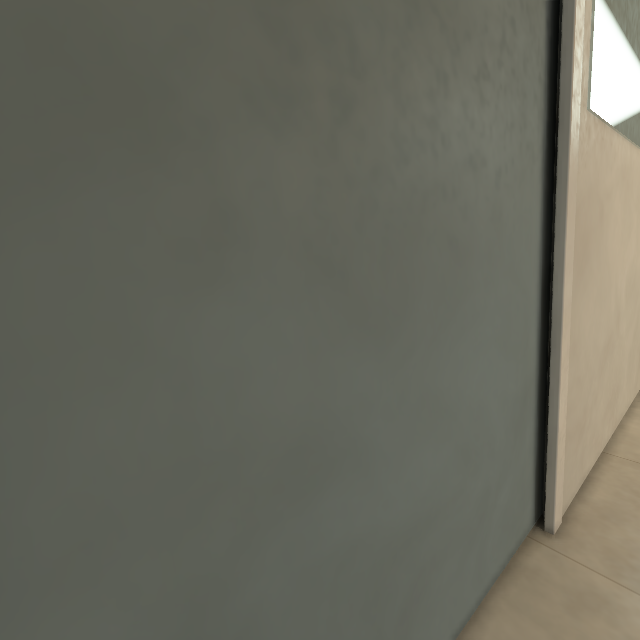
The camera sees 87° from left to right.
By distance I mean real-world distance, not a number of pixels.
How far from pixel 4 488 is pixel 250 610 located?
337 mm

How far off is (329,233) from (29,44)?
33.2cm

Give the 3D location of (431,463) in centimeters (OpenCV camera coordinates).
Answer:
(23.1, 29.7, 69.1)

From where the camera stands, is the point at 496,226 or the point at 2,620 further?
the point at 496,226

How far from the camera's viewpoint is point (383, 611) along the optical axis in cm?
62.6

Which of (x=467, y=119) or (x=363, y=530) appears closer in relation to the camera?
(x=363, y=530)

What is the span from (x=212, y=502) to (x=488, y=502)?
808 millimetres

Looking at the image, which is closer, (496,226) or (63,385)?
(63,385)

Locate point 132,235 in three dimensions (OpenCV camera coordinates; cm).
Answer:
(-17.8, -8.0, 31.7)

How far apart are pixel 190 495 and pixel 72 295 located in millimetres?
243

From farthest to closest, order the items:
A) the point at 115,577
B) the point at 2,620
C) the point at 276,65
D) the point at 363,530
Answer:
the point at 363,530, the point at 276,65, the point at 115,577, the point at 2,620

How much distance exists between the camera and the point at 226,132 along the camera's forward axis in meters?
0.366

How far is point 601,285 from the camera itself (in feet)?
4.084

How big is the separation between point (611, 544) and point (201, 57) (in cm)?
159.3

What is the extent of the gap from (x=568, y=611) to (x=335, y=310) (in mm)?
1068

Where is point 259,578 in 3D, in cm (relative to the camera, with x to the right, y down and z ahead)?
(-8.0, 34.2, 44.1)

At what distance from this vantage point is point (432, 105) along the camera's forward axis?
59.5 cm

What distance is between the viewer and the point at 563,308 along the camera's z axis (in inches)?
38.12

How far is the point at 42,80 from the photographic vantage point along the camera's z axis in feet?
0.881

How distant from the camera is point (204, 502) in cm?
38.4

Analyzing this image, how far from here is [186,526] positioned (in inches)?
14.69

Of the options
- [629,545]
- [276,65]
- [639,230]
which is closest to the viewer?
[276,65]

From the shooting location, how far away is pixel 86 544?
314 millimetres
